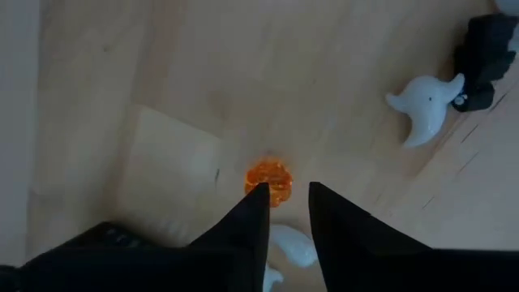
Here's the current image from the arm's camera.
Next target the white ghost located at 422,101: what gripper-frame move gets the fingertips there? Use a full sentence. For the tool tip to get to the white ghost located at 422,101, move it 5.5 cm right, 3.5 cm up and 1.1 cm forward.
